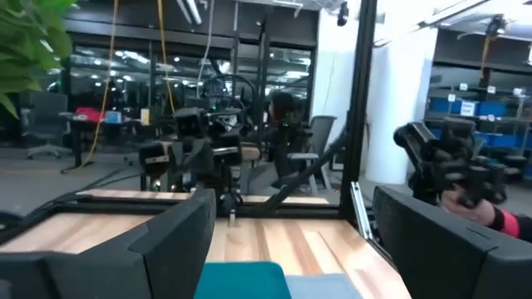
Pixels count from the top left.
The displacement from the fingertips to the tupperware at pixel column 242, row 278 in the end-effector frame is 0.05 m left, 0.23 m down and 0.19 m forward.
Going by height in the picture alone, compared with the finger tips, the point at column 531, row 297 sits lower.
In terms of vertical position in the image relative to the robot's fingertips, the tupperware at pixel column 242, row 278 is further down.
